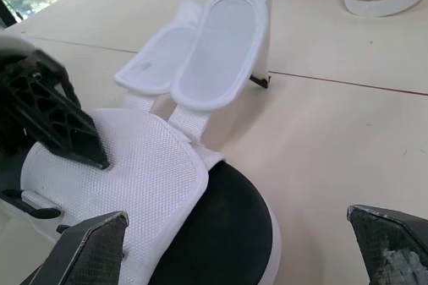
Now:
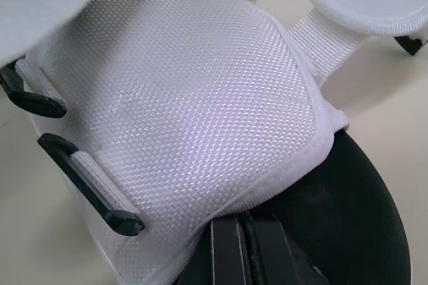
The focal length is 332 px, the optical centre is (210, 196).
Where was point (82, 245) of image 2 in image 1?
hidden
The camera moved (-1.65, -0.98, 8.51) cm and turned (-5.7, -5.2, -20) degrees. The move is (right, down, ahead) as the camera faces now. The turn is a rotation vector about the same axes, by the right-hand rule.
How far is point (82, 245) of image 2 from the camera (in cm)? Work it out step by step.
Match in image 1: hidden, so can't triangulate
Estimated depth ≈ 11.1 cm
